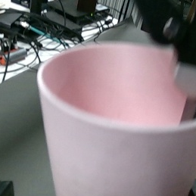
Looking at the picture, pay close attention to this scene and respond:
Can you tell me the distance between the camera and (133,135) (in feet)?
0.30

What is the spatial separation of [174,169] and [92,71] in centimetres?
6.6

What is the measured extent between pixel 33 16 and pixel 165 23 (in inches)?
40.33

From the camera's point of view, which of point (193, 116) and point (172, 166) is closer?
point (172, 166)

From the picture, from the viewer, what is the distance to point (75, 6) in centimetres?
131.4

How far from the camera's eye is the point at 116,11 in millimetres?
1417

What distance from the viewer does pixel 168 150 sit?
0.315 ft

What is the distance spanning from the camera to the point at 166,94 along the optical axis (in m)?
0.15

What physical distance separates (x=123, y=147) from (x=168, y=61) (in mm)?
63

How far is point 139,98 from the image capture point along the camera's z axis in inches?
6.08

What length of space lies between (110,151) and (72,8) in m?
1.26

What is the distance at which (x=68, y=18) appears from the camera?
1234mm

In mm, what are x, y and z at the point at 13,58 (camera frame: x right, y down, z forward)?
(-263, -124, 935)

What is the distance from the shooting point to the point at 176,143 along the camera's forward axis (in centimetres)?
9.5

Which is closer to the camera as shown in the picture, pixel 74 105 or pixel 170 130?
pixel 170 130

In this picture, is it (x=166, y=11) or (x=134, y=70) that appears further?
(x=134, y=70)

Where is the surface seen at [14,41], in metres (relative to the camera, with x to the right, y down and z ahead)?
(-0.275, -0.187, 0.992)
